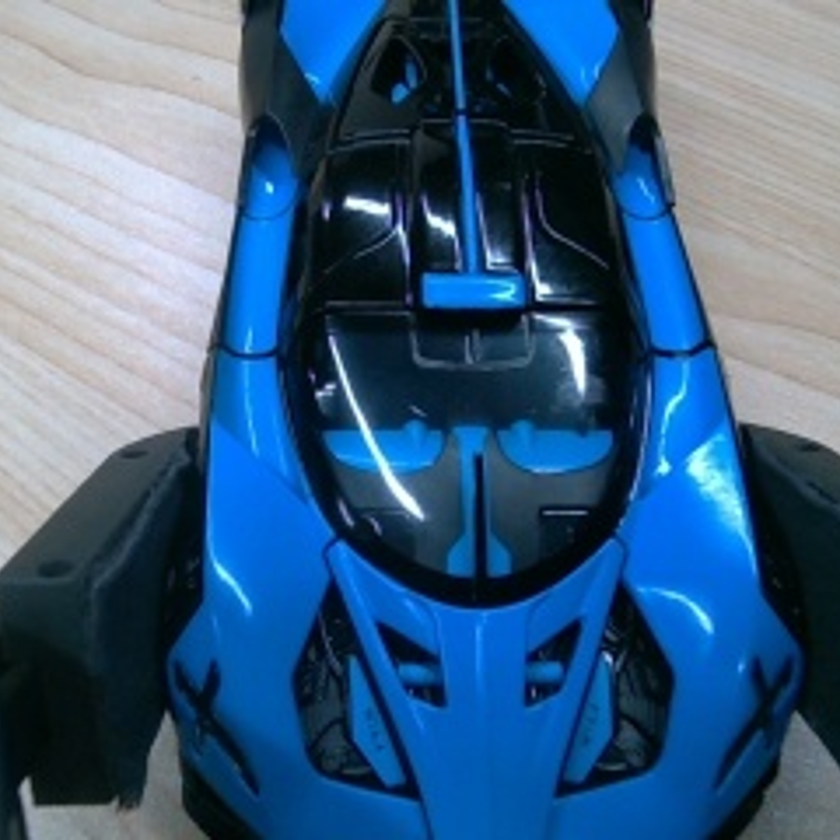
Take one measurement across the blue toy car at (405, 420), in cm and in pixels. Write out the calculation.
Actual size ≈ 5.3 cm
Edge pixels: (208, 420), (733, 420)
Size in the image = 733 - 208 = 525 px
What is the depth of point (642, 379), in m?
0.077
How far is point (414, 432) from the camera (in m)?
0.076
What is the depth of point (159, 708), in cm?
7.6
